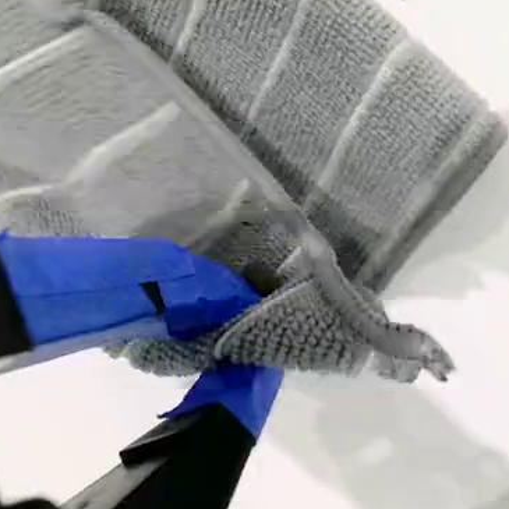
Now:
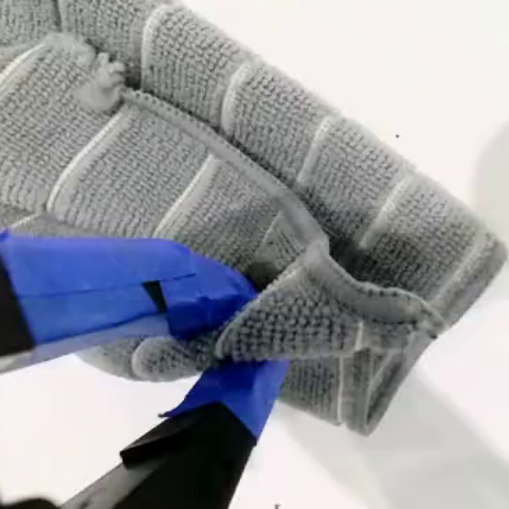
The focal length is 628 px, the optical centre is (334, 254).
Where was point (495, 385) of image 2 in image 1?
[481, 294]
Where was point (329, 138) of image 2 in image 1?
out of view
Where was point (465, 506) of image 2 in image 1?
[441, 428]
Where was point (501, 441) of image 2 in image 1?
[483, 356]
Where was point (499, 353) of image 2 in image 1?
[488, 259]
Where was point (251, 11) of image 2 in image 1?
out of view
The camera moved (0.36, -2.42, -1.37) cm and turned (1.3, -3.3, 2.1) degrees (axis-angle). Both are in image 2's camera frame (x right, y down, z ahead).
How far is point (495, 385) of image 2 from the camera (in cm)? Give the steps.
Same point in image 1: (481, 294)
Lens distortion: small
Corrected for the turn = (481, 294) rotated by (-1.3, 3.3, -2.1) degrees = (522, 303)
Disparity in y = 303 − 385 = -82 px
Pixels from centre = 303 − 254 = 49 px
Depth = (focal length × move down − pixels from centre × move ahead) ÷ disparity = (628 × (-2.42) − 49 × (-1.37)) ÷ (-82) = (-1519.76 − (-67.13)) ÷ (-82) = -1452.63 ÷ (-82) = 17.7 cm
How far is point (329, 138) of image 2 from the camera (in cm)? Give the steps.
Same point in image 1: out of view, so can't triangulate
Depth by eye ≈ 14.7 cm
